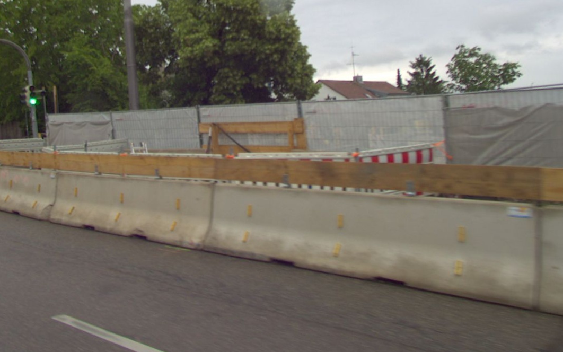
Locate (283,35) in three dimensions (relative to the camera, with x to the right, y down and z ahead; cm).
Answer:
(6, -408, 1581)

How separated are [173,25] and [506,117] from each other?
36.9ft

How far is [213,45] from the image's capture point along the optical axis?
15720 millimetres

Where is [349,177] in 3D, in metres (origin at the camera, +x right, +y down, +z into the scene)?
(0.69, 0.01, 5.79)

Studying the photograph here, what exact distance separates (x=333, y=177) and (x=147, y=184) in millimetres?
2850

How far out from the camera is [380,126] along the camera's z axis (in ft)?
39.0

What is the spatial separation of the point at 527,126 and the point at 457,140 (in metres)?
1.22

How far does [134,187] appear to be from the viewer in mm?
7474

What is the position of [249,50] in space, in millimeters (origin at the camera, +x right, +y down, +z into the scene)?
(-981, -3802, 16293)

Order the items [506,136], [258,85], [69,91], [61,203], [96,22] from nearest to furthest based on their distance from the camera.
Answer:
[61,203], [506,136], [258,85], [96,22], [69,91]

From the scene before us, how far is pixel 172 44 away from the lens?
61.1 feet

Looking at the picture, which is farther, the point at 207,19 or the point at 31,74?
the point at 31,74

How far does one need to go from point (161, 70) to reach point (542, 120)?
13.2 metres

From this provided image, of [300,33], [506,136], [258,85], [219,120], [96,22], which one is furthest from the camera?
[96,22]

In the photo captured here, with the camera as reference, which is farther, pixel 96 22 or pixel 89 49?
pixel 96 22

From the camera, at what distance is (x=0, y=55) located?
25633 millimetres

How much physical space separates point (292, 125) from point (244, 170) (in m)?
6.76

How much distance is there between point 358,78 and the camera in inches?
2950

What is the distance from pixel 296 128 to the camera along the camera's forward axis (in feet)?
43.1

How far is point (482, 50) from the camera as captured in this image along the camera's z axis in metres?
37.7

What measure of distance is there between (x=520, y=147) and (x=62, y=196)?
802cm

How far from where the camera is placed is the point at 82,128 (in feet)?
57.0

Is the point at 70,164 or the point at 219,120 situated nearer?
the point at 70,164
